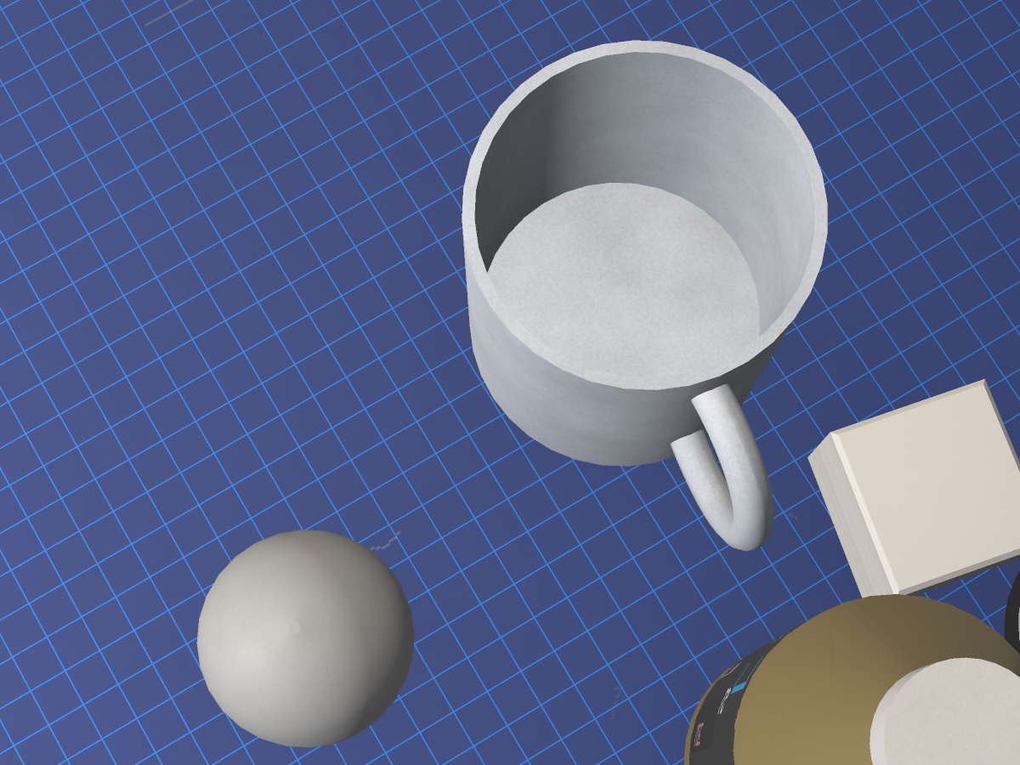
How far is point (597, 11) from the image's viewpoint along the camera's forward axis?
554mm

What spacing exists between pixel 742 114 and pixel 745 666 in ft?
0.446

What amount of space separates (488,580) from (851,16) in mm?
202

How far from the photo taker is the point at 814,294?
535 millimetres

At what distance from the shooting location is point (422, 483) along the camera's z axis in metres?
0.522

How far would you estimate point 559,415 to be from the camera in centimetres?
47.5

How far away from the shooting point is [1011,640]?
1.662 ft

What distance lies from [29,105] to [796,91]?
22.8 centimetres

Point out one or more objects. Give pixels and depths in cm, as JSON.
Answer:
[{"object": "mug", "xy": [643, 263], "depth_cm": 53.2}]

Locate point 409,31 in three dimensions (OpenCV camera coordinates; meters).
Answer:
(-0.030, -0.105, 0.552)

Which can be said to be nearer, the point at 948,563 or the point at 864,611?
the point at 864,611

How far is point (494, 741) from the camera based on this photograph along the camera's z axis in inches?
19.94

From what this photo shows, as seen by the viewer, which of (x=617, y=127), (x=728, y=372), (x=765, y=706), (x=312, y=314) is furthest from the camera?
(x=312, y=314)

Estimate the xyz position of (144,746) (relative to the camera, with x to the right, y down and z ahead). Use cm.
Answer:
(-10.1, 10.0, 50.6)

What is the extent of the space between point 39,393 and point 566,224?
0.159m

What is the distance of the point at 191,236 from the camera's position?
0.538 meters

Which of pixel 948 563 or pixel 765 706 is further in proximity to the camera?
pixel 948 563

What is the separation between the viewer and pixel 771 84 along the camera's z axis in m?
0.549
